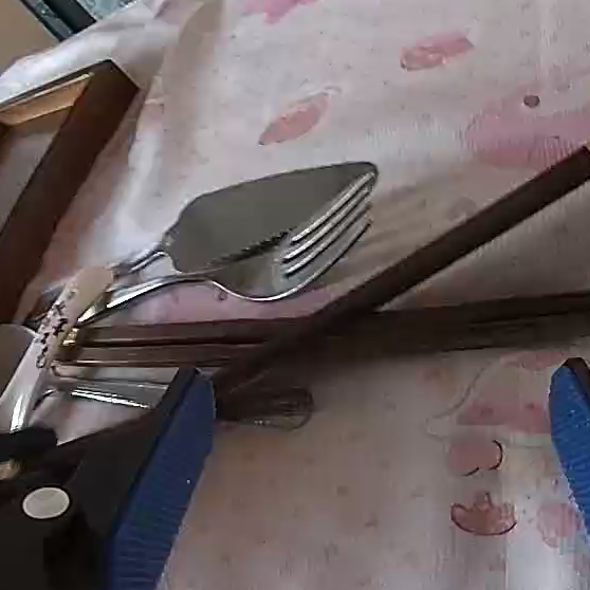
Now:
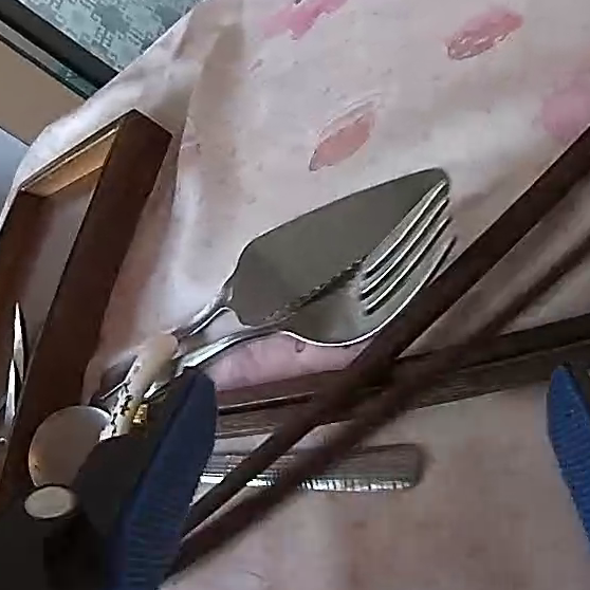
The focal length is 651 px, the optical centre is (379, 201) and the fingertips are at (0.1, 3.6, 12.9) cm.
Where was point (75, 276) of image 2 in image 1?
[28, 205]
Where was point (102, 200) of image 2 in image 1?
[64, 138]
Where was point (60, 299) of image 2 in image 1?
[11, 224]
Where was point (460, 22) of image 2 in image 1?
[418, 36]
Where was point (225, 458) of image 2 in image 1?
[141, 385]
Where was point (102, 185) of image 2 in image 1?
[66, 125]
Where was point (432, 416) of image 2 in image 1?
[325, 370]
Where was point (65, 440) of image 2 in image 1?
out of view
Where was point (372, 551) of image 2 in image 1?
[256, 481]
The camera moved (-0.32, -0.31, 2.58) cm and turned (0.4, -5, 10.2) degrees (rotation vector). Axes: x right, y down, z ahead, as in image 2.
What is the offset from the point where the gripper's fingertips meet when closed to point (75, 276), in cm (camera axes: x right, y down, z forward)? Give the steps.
In image 1: (28, 205)
Lens distortion: too large to triangulate
Depth ≈ 28.6 cm
Right of the camera ≈ -14.6 cm
Down from the camera ≈ 3.6 cm
Offset = (right, down, depth) - fingertips = (-14.6, 3.6, 28.6) - (0.1, 3.6, 12.9) = (-14.7, 0.0, 15.7) cm
Would closing now pinch that exact spot? no
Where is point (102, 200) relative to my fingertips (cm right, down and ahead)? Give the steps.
In image 1: (64, 138)
Lens distortion: too large to triangulate
Depth ≈ 30.5 cm
Right of the camera ≈ -13.9 cm
Down from the camera ≈ 0.0 cm
Offset = (right, down, depth) - fingertips = (-13.9, 0.0, 30.5) - (0.1, 3.6, 12.9) = (-14.0, -3.6, 17.6) cm
Would closing now pinch that exact spot? no
